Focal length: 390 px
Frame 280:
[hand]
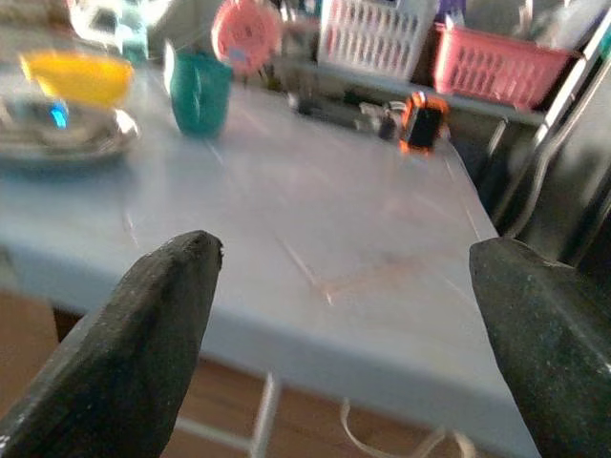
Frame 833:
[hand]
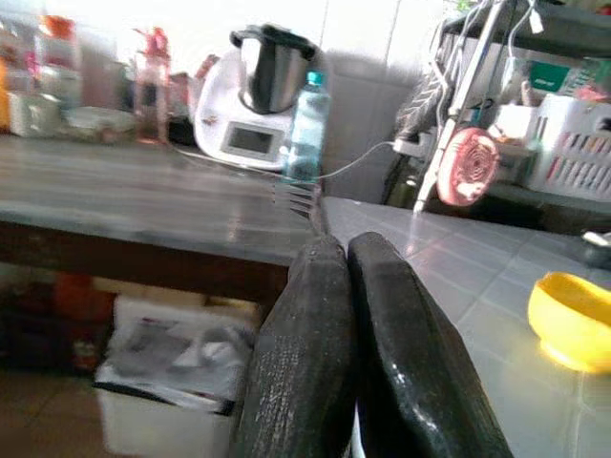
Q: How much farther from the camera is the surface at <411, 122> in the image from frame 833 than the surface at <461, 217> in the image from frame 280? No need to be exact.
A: 0.47 m.
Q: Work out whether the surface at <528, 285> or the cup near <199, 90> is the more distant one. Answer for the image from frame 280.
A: The cup near <199, 90>.
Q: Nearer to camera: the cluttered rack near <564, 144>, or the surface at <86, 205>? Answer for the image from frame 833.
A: The surface at <86, 205>.
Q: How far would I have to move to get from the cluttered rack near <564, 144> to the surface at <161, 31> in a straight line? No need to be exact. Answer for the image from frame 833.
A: About 0.90 m.
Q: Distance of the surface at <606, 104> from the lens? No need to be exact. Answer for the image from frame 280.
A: About 0.70 m.
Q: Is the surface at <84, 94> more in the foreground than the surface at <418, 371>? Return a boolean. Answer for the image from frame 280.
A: False
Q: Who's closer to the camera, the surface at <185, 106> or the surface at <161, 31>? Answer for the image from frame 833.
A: The surface at <161, 31>.
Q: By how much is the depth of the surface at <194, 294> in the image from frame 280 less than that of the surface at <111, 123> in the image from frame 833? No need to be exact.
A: 0.76 m.
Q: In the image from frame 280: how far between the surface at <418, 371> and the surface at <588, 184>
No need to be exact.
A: About 0.67 m.
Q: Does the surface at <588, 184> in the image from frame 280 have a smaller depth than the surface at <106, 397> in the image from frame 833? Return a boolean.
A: True
